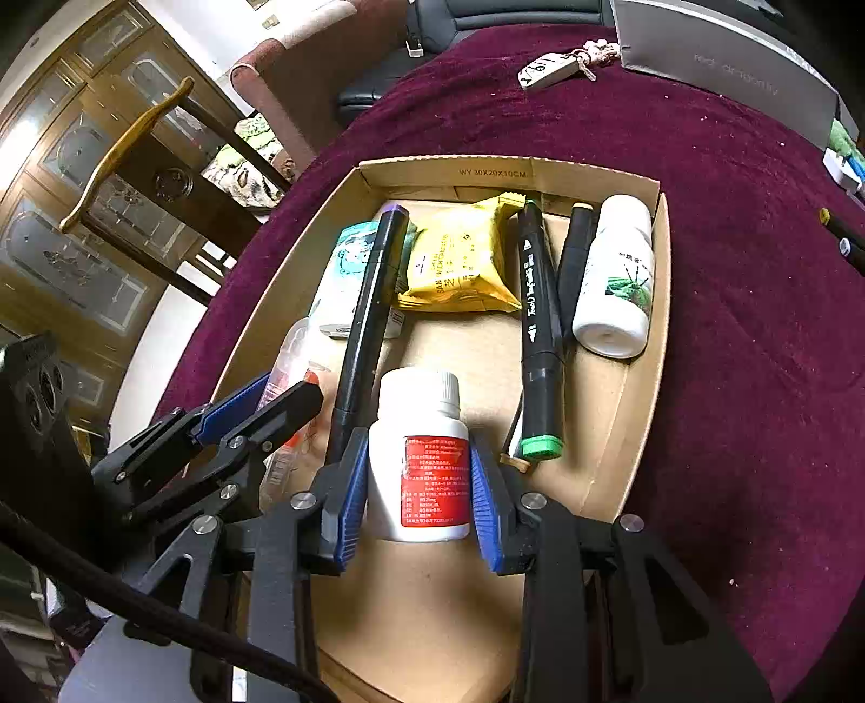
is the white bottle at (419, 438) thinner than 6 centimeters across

yes

